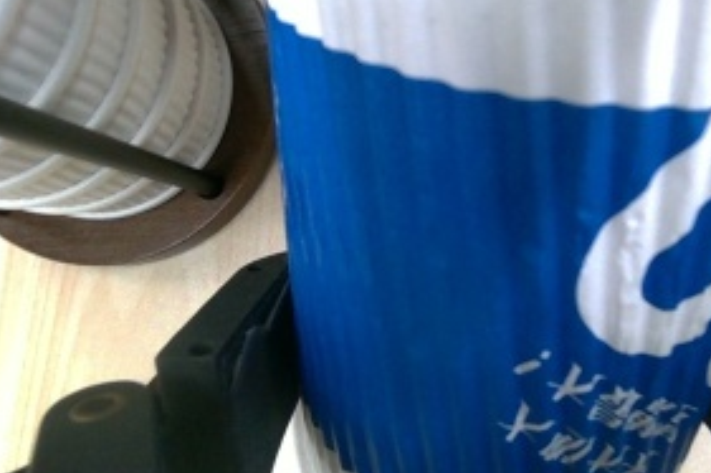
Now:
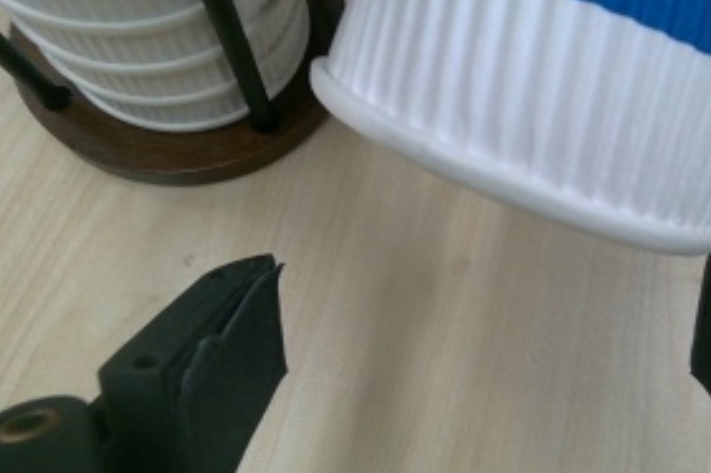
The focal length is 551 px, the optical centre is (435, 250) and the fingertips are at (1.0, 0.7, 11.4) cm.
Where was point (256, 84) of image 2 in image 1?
[176, 168]
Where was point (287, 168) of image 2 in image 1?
[246, 220]
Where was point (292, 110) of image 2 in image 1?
[232, 164]
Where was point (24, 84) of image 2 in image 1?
out of view
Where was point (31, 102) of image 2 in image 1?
out of view
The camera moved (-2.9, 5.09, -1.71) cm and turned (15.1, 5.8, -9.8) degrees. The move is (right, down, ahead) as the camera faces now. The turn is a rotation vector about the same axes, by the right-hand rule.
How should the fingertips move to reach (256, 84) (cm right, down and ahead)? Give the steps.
Match in image 1: (176, 168)
Lens distortion: small
Without the rotation = (176, 168) rotated by (-15.1, -5.8, 9.8) degrees = (115, 263)
Parallax in y = 263 - 84 = 179 px
Pixels from centre = 263 - 250 = 13 px
Depth = (focal length * move down - pixels from centre * move ahead) / parallax = (551 * 5.09 - 13 * (-1.71)) / 179 = (2804.59 - (-22.23)) / 179 = 2826.82 / 179 = 15.8 cm
Right of the camera = (x - centre x) * depth / focal length = (256 - 435) * 15.8 / 551 = -5.1 cm
Down from the camera = (y - centre y) * depth / focal length = (84 - 250) * 15.8 / 551 = -4.8 cm
From the fingertips = (right, down, depth) - fingertips = (-5.1, -4.8, 15.8) - (1.0, 0.7, 11.4) = (-6.1, -5.5, 4.4) cm
Between the fingers? no
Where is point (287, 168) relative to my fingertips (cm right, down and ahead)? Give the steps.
Match in image 1: (246, 220)
Lens distortion: small
Without the rotation = (246, 220) rotated by (-15.1, -5.8, 9.8) degrees = (174, 329)
Parallax in y = 329 - 168 = 161 px
Pixels from centre = 329 - 250 = 79 px
Depth = (focal length * move down - pixels from centre * move ahead) / parallax = (551 * 5.09 - 79 * (-1.71)) / 161 = (2804.59 - (-135.09)) / 161 = 2939.68 / 161 = 18.3 cm
Right of the camera = (x - centre x) * depth / focal length = (287 - 435) * 18.3 / 551 = -4.9 cm
Down from the camera = (y - centre y) * depth / focal length = (168 - 250) * 18.3 / 551 = -2.7 cm
From the fingertips = (right, down, depth) - fingertips = (-4.9, -2.7, 18.3) - (1.0, 0.7, 11.4) = (-5.9, -3.4, 6.9) cm
Between the fingers? no
